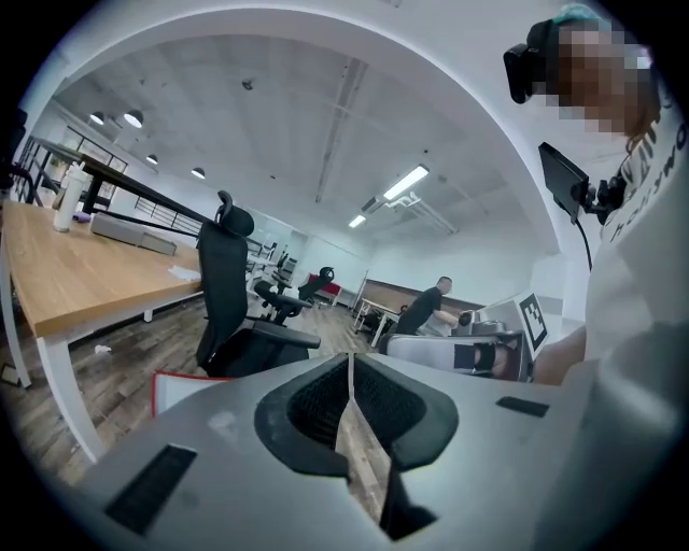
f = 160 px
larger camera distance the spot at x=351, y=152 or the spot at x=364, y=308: The spot at x=364, y=308.
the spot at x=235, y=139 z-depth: 3.16 m.
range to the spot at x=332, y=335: 2.75 m.
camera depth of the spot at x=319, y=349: 2.04 m.
